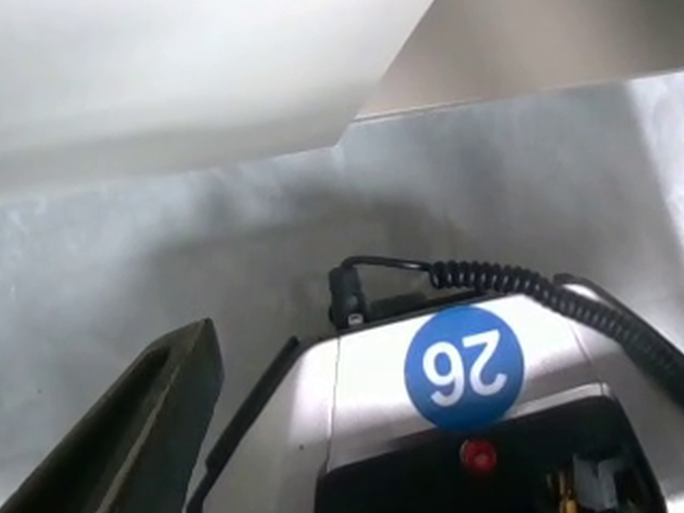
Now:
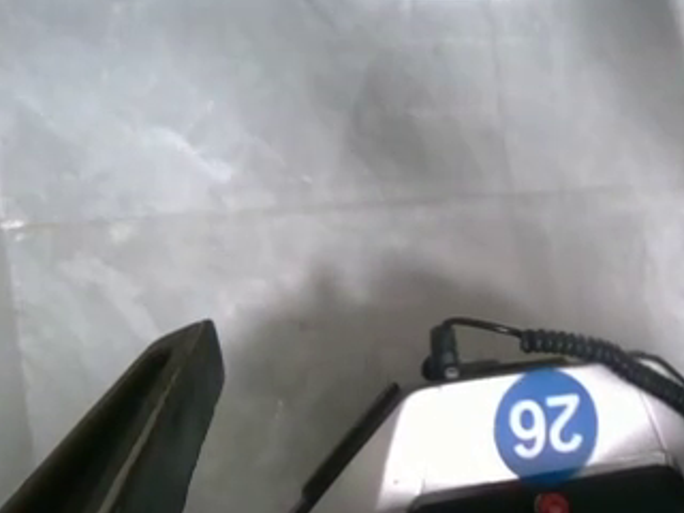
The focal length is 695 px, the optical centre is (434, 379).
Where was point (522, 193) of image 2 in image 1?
hidden
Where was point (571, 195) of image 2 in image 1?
hidden
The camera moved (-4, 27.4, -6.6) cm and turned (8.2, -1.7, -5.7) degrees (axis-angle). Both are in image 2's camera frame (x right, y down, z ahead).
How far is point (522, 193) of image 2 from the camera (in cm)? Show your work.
Match in image 1: hidden, so can't triangulate
Depth ≈ 82.7 cm
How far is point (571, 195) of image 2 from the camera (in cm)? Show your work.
Match in image 1: hidden, so can't triangulate
Depth ≈ 84.5 cm
